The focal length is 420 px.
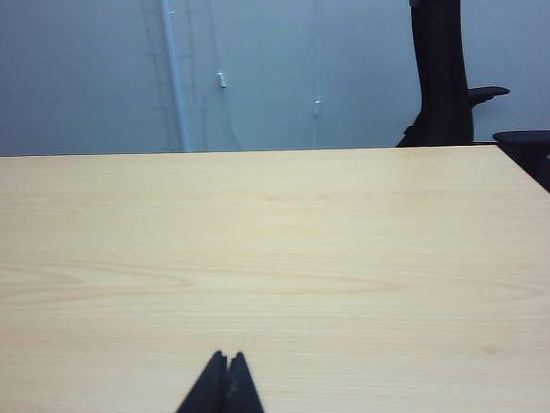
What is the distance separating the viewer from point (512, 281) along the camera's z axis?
0.387 metres

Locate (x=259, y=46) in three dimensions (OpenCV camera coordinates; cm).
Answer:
(-7.1, -71.3, 189.3)

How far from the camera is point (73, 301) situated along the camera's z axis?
1.282 ft

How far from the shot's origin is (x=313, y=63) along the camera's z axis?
190.1cm

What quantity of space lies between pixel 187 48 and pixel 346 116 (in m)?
0.794

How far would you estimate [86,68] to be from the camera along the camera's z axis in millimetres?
1993

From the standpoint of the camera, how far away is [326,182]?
1.993ft

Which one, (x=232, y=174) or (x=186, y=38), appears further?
(x=186, y=38)

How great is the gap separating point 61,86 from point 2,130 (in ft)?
1.399

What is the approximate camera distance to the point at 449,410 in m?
0.273

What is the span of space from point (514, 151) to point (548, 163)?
259 mm

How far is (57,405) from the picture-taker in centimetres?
28.9

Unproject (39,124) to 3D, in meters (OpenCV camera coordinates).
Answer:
(-1.185, -0.412, 2.137)

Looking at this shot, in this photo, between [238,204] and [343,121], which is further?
[343,121]

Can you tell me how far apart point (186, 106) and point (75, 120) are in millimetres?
572

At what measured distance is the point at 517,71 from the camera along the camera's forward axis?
69.92 inches

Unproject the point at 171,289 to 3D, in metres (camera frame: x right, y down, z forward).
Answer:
(-0.098, 0.078, 0.400)

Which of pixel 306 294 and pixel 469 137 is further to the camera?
pixel 469 137

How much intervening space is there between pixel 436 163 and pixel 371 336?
0.396m

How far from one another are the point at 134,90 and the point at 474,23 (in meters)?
1.514

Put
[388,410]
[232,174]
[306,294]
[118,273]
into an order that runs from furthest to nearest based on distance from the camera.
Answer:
[232,174], [118,273], [306,294], [388,410]

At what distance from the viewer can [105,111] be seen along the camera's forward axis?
2.088m

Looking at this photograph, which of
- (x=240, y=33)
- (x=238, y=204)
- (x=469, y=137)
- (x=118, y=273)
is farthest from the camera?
(x=240, y=33)
